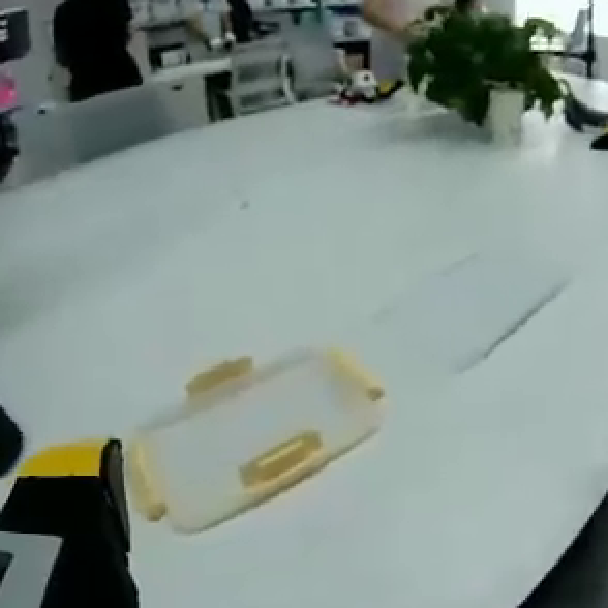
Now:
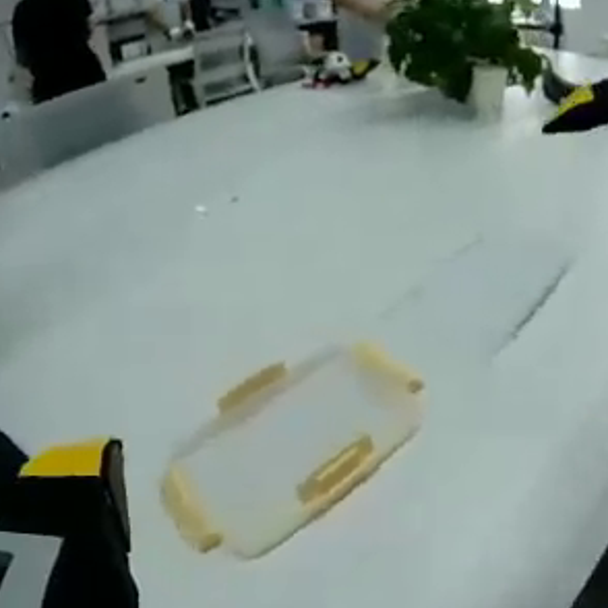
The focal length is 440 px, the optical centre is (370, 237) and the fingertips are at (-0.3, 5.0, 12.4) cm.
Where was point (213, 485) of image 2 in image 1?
[172, 463]
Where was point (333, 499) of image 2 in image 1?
[280, 486]
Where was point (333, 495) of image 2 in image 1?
[280, 483]
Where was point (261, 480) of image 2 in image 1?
[213, 462]
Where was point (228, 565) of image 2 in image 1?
[169, 537]
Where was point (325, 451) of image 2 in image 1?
[279, 443]
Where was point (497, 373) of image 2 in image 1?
[463, 388]
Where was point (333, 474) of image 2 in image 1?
[277, 463]
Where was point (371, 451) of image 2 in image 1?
[319, 447]
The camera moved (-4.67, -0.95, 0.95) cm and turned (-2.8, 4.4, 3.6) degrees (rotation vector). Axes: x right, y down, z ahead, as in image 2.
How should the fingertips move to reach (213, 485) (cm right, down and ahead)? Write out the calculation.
In image 1: (172, 463)
Lens distortion: too large to triangulate
Depth by eye: about 25.9 cm
Right of the camera: about -11.0 cm
Down from the camera: about 17.4 cm
From the fingertips = (right, down, depth) - fingertips = (-11.0, 17.4, 25.9) - (-0.3, 5.0, 12.4) = (-10.7, 12.4, 13.5) cm
Is that point where the fingertips would close? no
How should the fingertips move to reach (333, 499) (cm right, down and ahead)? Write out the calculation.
In image 1: (280, 486)
Lens distortion: too large to triangulate
Depth by eye: about 24.7 cm
Right of the camera: about -2.4 cm
Down from the camera: about 16.9 cm
From the fingertips = (right, down, depth) - fingertips = (-2.4, 16.9, 24.7) - (-0.3, 5.0, 12.4) = (-2.1, 11.9, 12.3) cm
Is that point where the fingertips would close? no
